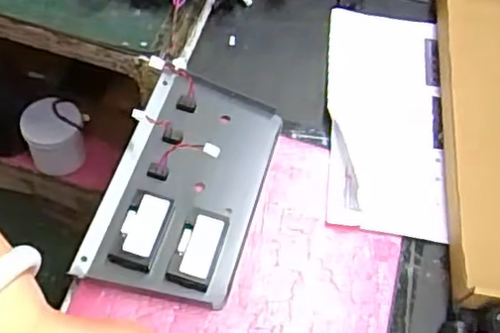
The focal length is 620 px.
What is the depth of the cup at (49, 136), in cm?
107.0
